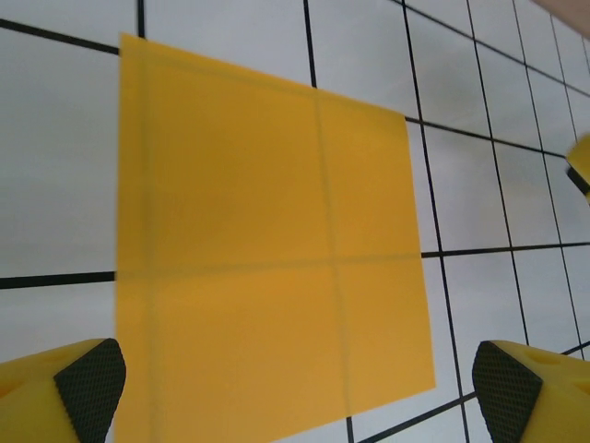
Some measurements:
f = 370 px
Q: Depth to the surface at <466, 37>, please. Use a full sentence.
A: Looking through the camera, the surface at <466, 37> is about 337 mm away.
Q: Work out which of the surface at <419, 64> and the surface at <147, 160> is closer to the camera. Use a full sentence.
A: For the surface at <419, 64> versus the surface at <147, 160>, closer to the camera is the surface at <147, 160>.
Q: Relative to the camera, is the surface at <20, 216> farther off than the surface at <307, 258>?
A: no
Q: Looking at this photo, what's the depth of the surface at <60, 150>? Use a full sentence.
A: Along the camera's viewing axis, the surface at <60, 150> is 143 mm out.
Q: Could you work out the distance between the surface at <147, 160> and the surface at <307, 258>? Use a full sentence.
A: Taking depth into account, the surface at <147, 160> and the surface at <307, 258> are 94 mm apart.
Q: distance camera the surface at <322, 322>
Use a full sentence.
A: The surface at <322, 322> has a depth from the camera of 196 mm.
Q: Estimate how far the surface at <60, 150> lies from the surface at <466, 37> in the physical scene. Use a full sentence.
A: The distance of the surface at <466, 37> from the surface at <60, 150> is about 350 mm.
